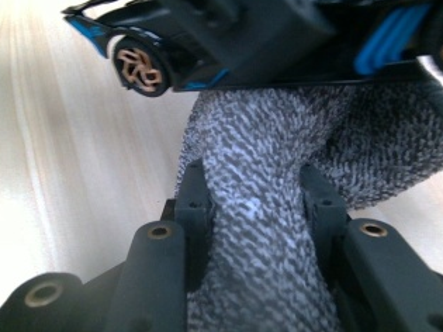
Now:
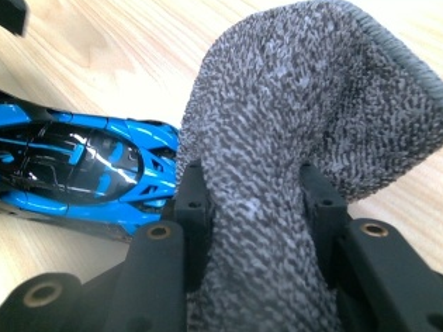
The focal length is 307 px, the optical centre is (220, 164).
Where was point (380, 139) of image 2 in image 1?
moved
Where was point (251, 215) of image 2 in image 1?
moved
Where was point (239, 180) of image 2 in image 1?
moved
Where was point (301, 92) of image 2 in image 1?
moved
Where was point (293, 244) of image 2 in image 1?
moved
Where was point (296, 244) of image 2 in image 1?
moved
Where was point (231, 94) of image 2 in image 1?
moved
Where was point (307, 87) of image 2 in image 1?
moved
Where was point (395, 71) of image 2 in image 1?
moved
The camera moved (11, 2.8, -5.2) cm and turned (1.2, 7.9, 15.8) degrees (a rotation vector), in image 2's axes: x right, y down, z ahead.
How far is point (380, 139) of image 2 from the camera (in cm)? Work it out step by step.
Same point in image 1: it moved, so can't triangulate
Depth ≈ 10.1 cm
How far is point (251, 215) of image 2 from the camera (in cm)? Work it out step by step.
Same point in image 1: it moved, so can't triangulate
Depth ≈ 7.6 cm
